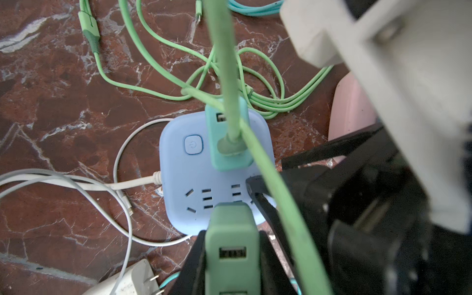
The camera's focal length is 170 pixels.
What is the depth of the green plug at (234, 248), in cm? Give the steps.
Real size ≈ 2.6 cm
Opposite edges: (204, 248), (259, 248)
Size in pixels = 259 - 204 = 55 px
Depth = focal length · real size / size in pixels = 170 · 2.6 / 55 = 8.0 cm
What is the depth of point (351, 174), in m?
0.061
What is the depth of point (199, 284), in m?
0.068
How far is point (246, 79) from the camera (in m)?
0.182
